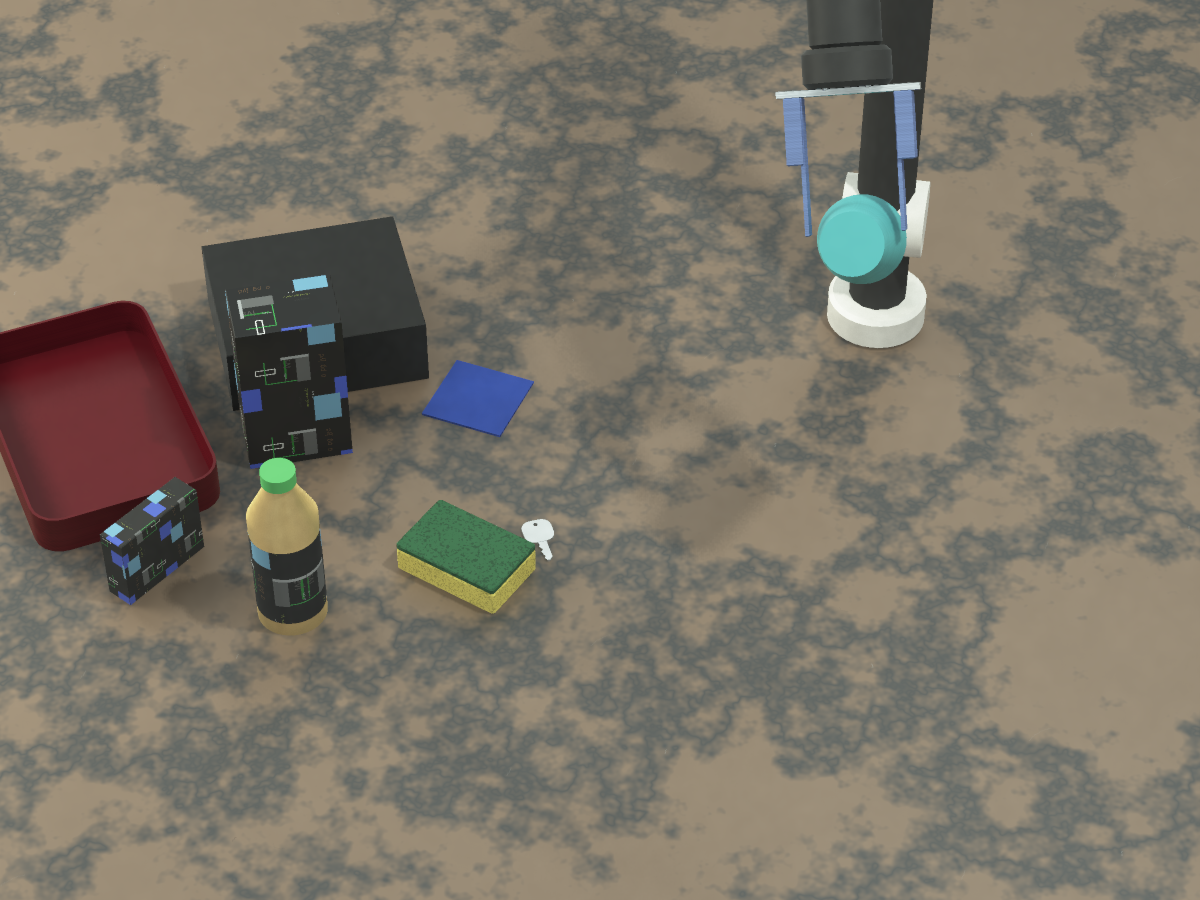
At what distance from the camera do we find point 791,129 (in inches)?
91.34

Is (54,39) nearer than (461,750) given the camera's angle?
No

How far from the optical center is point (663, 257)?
113.48 inches

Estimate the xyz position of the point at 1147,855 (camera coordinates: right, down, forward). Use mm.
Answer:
(441, 327, 2351)

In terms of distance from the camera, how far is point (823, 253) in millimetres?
2297

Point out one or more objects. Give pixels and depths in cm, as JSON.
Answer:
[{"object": "cup", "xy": [861, 239], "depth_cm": 229.1}, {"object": "box", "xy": [290, 370], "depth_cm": 259.7}]

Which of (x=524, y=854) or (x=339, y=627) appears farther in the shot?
(x=339, y=627)

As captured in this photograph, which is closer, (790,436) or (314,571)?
(314,571)

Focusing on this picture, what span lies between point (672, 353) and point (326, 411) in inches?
13.83

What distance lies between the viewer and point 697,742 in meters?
2.44

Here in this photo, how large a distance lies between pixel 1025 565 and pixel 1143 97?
0.70 meters

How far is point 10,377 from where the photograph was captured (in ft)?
9.04

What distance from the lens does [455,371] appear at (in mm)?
2760

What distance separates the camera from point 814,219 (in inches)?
115.11

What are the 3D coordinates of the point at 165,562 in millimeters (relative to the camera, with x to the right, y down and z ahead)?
(-382, 99, 2561)

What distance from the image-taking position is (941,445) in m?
2.69

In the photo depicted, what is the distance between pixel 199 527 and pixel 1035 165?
96.6 cm

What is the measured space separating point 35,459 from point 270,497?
13.63 inches
